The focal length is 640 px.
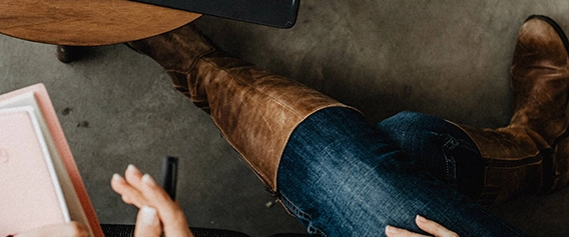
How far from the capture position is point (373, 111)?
165 centimetres

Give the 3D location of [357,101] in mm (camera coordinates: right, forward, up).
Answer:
(189, 1646, 45)

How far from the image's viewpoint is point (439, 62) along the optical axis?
1650mm

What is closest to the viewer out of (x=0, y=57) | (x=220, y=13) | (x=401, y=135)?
(x=220, y=13)

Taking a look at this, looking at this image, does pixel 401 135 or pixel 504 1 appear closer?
pixel 401 135

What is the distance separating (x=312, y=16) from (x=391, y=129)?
477mm

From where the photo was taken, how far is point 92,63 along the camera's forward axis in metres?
1.60

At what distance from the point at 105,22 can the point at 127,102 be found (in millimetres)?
680

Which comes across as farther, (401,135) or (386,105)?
(386,105)

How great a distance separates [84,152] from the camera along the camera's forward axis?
1594mm

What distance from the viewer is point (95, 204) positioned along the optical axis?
1594mm

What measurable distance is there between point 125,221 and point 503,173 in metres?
0.91

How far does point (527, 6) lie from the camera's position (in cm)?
167

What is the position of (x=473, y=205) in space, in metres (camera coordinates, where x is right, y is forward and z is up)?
(0.33, 1.09, -0.15)

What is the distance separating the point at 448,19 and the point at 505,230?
0.74 meters

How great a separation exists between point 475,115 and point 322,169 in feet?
2.32

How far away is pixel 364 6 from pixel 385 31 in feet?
0.28

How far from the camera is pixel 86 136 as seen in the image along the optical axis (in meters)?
1.60

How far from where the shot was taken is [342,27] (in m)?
1.64

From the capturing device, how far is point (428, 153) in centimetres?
125

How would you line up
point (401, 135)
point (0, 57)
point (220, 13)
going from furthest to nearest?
point (0, 57) → point (401, 135) → point (220, 13)

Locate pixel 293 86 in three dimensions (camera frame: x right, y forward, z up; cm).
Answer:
(2, 127, 6)
